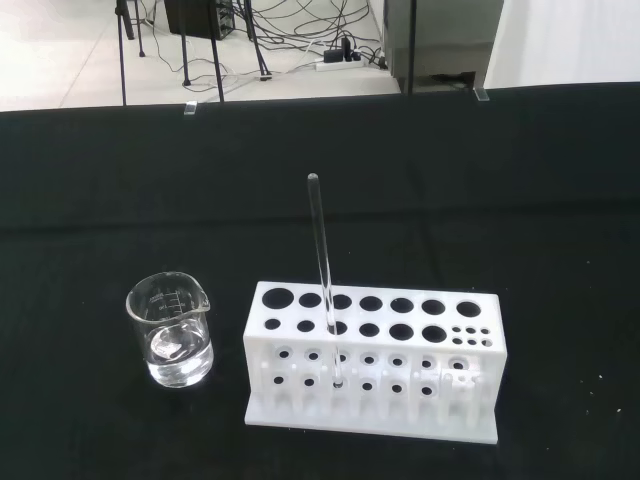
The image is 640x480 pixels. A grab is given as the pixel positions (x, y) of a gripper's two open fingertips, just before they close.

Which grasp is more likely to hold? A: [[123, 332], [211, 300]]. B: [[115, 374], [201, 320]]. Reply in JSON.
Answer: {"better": "A", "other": "finger_hits_object"}

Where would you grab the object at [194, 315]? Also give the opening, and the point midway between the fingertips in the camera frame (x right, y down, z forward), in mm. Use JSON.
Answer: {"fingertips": [[121, 331], [217, 303]], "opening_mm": 90, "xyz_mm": [-145, 72, 581]}

